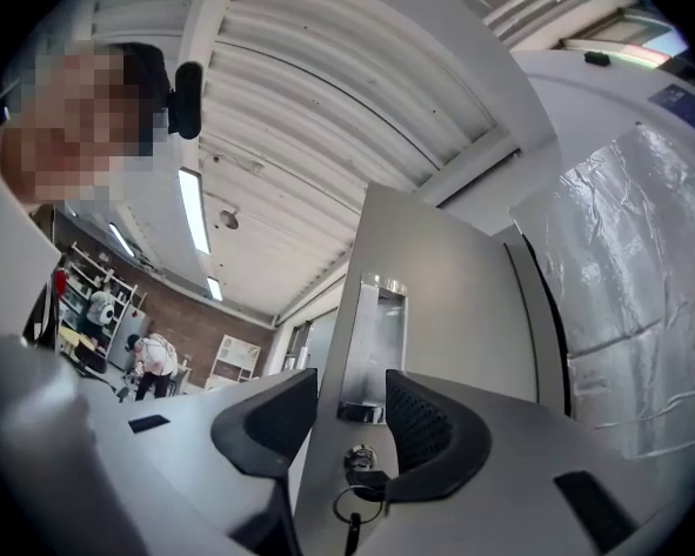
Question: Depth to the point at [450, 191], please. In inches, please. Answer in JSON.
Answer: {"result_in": 39.7}

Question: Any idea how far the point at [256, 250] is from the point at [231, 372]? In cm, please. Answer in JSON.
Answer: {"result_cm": 350.9}

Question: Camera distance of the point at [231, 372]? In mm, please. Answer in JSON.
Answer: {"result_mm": 3750}

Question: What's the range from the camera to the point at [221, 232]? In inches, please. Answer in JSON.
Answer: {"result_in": 82.7}

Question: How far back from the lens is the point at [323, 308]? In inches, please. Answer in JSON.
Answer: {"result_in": 114.2}

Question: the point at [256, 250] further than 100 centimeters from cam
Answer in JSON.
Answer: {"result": true}

